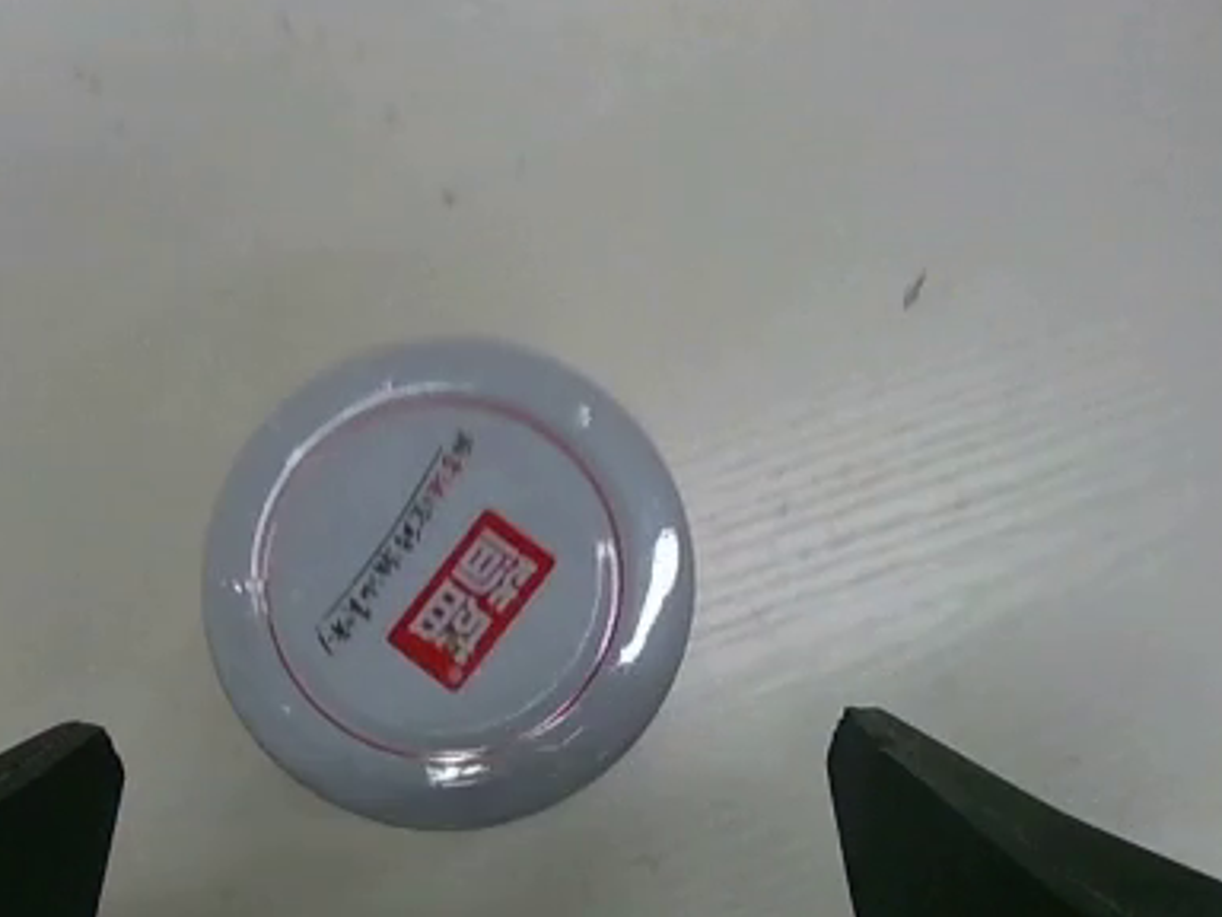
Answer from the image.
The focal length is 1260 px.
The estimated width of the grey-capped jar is 6 centimetres.
